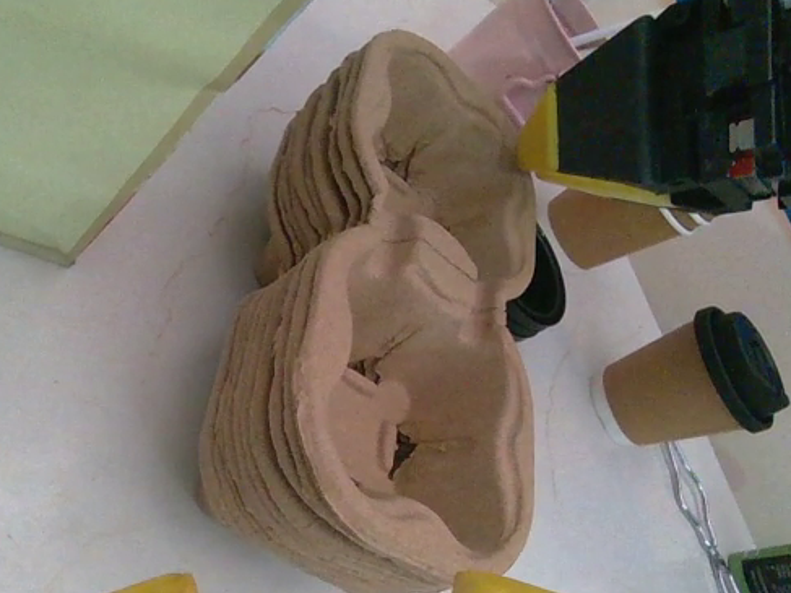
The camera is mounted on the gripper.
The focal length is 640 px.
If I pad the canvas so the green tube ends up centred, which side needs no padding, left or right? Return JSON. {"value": "left"}
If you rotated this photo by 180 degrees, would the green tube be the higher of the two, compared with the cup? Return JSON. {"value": "yes"}
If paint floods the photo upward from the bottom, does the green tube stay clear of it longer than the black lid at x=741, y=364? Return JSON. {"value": "no"}
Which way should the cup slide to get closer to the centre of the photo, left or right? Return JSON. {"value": "left"}
